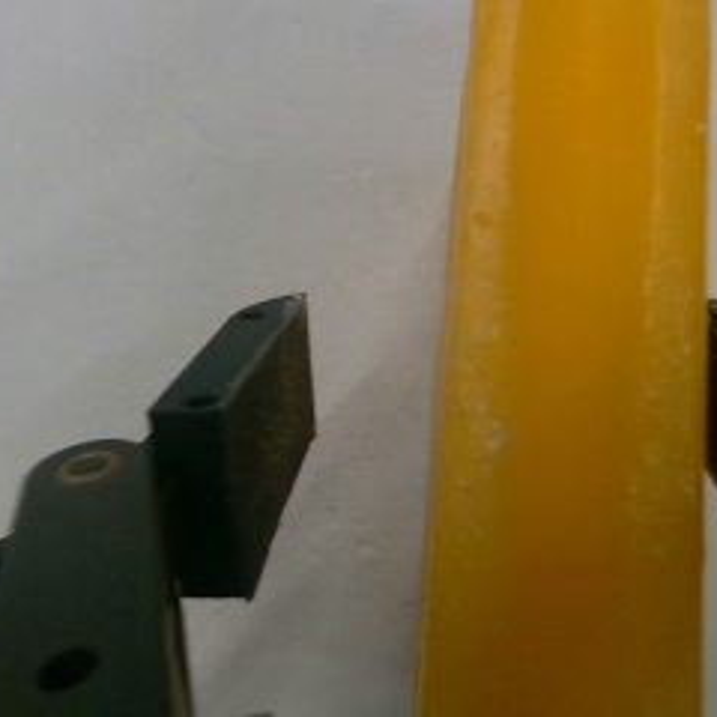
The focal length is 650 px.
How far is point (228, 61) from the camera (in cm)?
14.8
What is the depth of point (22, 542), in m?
0.061
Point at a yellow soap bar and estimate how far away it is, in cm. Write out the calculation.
Pixel: (566, 551)
Edges: (444, 357), (704, 360)
Apparent size = √((704 - 444)² + (360 - 357)²) = 260 px
True size ≈ 2.8 cm
Distance = focal length × true size / apparent size = 650 × 2.8 / 260 = 7.0 cm
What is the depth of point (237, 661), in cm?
12.7
